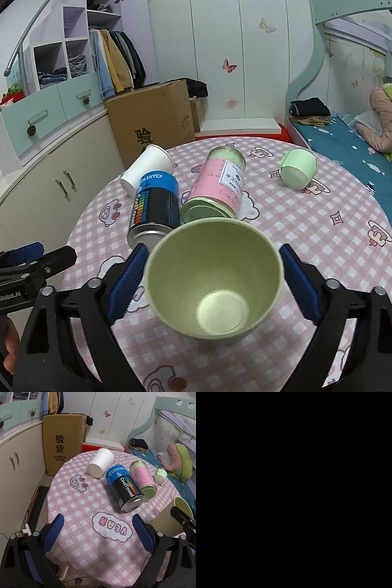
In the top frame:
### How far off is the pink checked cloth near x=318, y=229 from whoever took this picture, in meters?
0.214m

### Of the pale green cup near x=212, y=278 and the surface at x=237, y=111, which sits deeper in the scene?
the surface at x=237, y=111

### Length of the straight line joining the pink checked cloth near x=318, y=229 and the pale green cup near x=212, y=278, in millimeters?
168mm

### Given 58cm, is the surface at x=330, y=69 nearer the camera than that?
no

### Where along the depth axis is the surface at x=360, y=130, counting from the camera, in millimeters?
971mm

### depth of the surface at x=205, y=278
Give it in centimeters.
15.1cm

